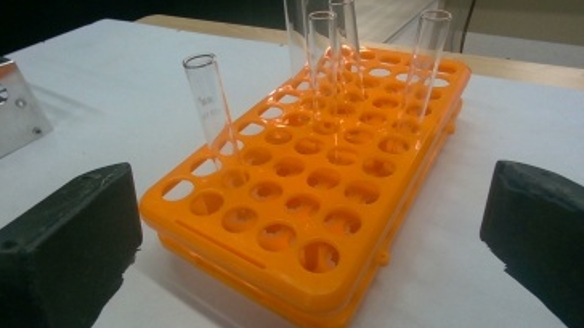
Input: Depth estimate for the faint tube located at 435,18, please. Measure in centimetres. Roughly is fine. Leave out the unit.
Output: 17
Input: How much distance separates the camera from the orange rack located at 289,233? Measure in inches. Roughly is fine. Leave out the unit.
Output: 7
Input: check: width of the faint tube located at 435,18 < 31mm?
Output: yep
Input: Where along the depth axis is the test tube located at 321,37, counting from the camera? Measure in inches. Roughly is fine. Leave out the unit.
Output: 8
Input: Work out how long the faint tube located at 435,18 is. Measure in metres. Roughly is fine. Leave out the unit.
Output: 0.06
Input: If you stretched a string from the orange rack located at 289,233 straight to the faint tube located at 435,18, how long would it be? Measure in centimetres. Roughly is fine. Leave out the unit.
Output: 13
